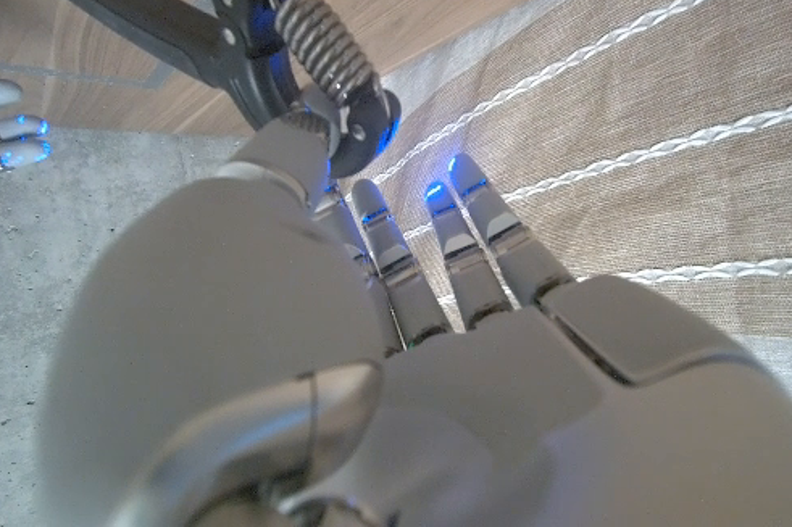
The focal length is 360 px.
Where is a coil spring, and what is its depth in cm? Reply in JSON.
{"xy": [325, 49], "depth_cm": 9.7}
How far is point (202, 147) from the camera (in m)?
0.71
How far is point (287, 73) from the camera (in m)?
0.12
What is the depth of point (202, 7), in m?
0.32
